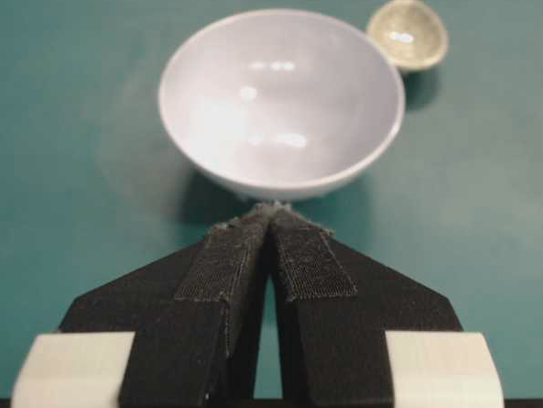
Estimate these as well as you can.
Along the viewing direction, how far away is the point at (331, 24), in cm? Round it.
I'd say 34 cm.
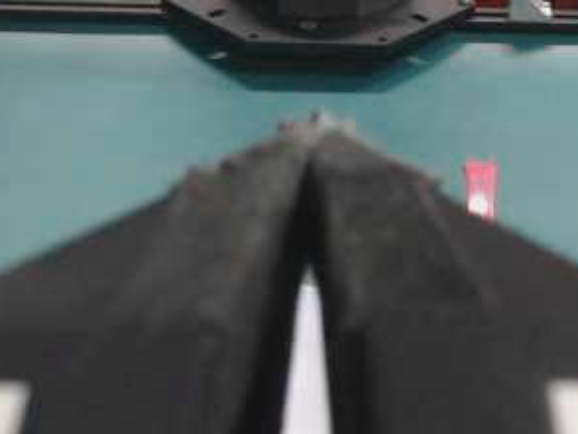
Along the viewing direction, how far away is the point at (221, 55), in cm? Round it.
I'd say 72 cm.
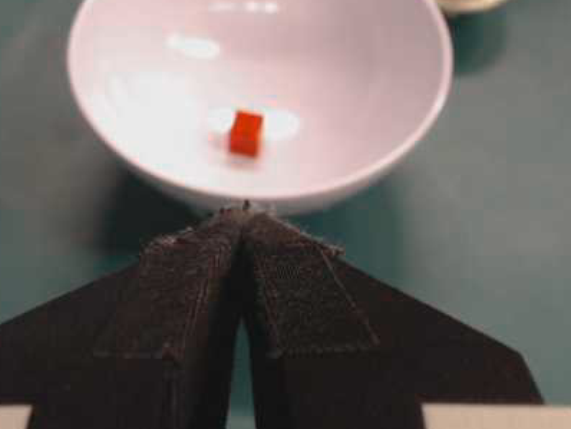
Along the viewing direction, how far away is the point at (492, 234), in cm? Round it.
I'd say 34 cm.
